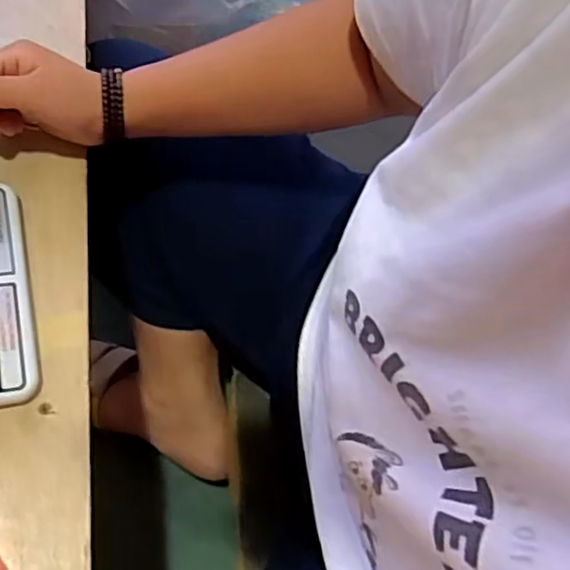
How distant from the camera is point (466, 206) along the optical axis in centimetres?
27.2

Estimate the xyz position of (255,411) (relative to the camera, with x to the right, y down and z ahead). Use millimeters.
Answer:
(-36, 117, 675)

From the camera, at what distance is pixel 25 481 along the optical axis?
1.229 ft

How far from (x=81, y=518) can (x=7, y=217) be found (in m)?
0.192

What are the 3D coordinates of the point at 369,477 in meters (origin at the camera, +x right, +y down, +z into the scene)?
(0.030, 0.077, 0.306)

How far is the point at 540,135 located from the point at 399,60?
157mm

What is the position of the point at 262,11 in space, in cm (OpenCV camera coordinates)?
(-2.4, -30.0, 67.9)

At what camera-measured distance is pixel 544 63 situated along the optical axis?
0.235 metres

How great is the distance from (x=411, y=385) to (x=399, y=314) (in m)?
0.028

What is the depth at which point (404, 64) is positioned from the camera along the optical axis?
378mm

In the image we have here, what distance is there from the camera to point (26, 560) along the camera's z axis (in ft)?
1.182

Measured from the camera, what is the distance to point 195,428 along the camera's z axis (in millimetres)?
659

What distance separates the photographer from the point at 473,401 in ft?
0.887

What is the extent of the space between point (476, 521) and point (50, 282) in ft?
0.913

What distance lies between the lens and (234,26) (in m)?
0.693

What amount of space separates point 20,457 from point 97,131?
0.216 m

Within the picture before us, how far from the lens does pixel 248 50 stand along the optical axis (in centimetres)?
43.3
